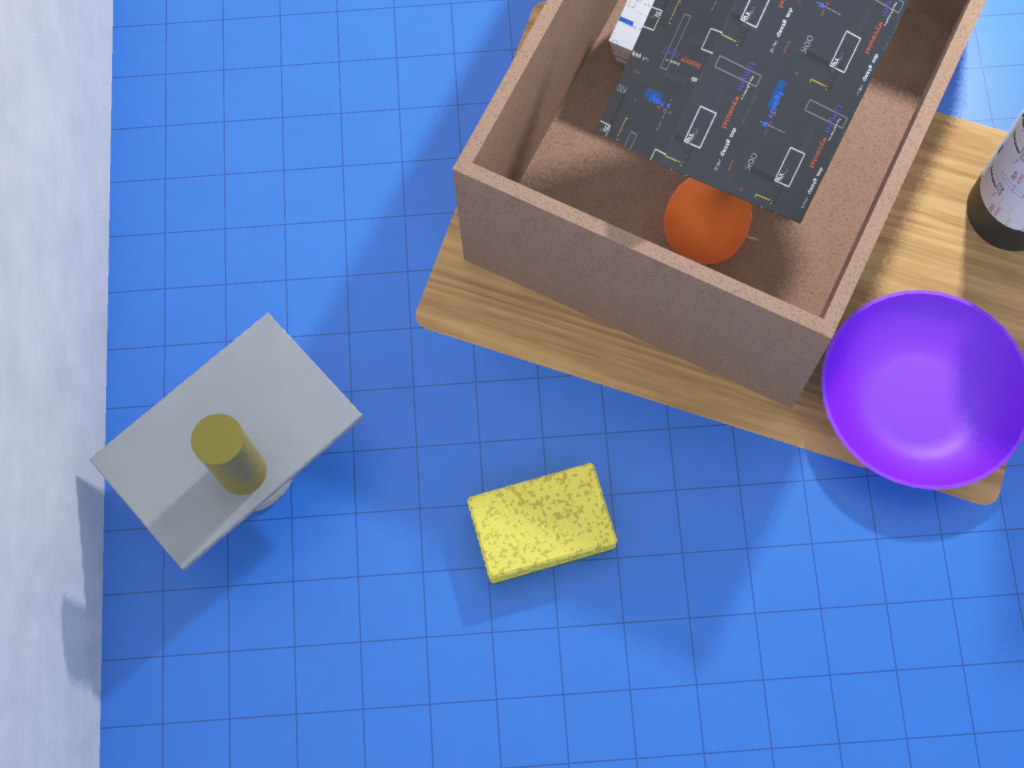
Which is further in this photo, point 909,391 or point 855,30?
point 909,391

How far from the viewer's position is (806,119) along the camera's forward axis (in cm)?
104.8

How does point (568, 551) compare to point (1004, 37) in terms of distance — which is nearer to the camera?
point (568, 551)

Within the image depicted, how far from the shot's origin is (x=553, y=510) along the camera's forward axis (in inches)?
44.24

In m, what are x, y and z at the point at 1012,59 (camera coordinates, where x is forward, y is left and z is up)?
(1.272, -0.441, 0.286)

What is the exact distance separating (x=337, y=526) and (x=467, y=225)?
0.261m

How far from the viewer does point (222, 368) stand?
1.107 meters

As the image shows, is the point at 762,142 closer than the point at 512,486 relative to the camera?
Yes

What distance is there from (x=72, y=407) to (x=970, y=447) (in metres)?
0.703

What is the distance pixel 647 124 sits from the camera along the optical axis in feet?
3.379

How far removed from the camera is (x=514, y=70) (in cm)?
108.5

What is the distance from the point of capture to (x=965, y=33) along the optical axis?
108.7 cm

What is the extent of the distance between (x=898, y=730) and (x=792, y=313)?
33.6 centimetres

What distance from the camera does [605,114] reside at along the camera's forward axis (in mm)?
1076

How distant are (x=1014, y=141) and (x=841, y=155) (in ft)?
0.562

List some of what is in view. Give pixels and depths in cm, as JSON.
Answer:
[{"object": "sponge", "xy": [542, 523], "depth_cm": 112.1}]

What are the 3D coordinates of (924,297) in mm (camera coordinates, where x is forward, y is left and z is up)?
(1173, -335, 70)

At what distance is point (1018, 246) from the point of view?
1.205 metres
